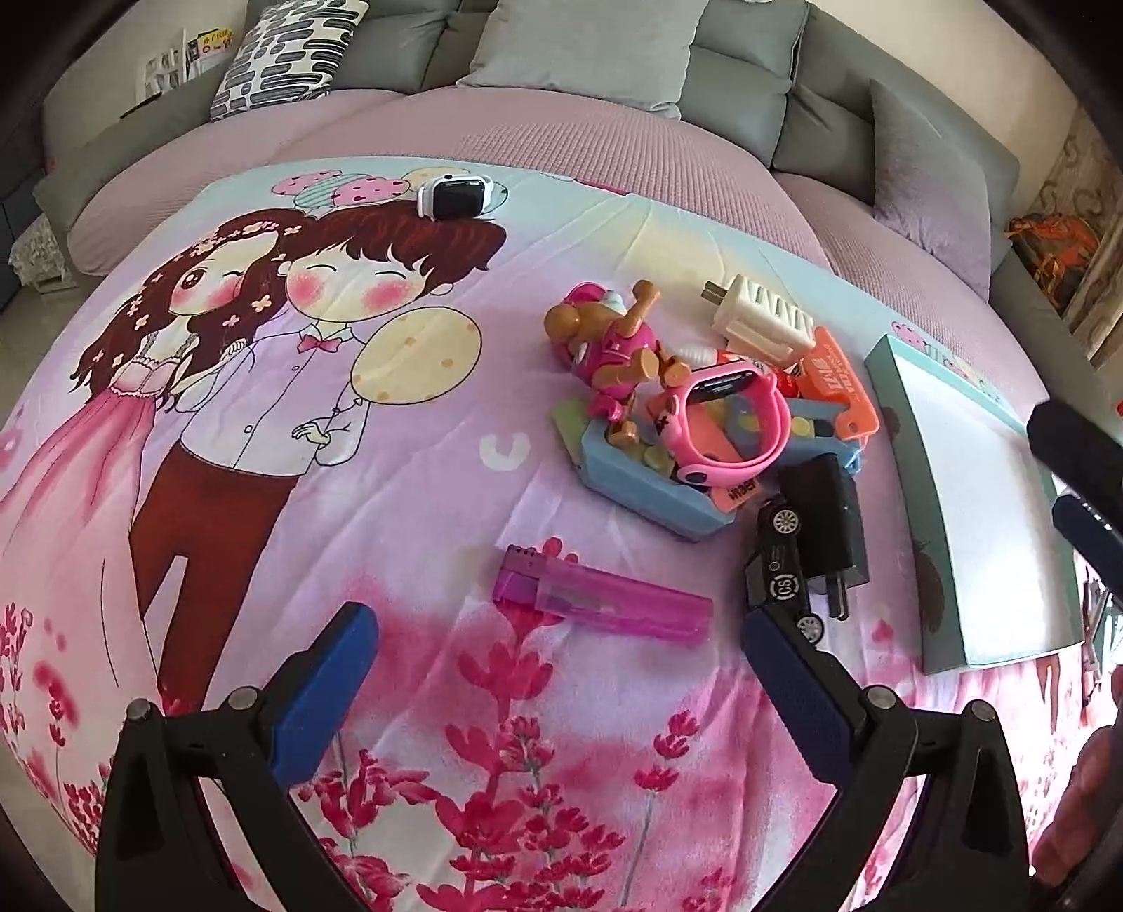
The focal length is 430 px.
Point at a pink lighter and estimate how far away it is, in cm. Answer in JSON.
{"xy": [603, 595], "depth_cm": 14.3}
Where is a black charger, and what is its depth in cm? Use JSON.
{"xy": [828, 527], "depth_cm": 14.4}
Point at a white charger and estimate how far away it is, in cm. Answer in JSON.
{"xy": [761, 319], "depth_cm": 19.1}
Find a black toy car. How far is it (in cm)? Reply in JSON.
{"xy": [780, 569], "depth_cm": 14.3}
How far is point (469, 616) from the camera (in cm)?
14.0
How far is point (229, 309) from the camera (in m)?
0.186
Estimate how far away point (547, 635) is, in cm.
14.1
